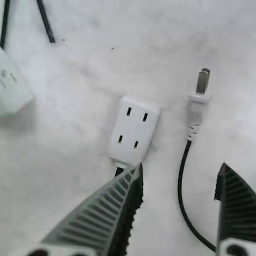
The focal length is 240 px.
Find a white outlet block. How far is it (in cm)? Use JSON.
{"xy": [134, 129], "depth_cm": 17.6}
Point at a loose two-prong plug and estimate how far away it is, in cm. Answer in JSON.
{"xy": [199, 98], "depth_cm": 18.4}
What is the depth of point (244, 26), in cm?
17.0
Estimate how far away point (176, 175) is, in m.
0.202
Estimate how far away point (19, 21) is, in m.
0.177
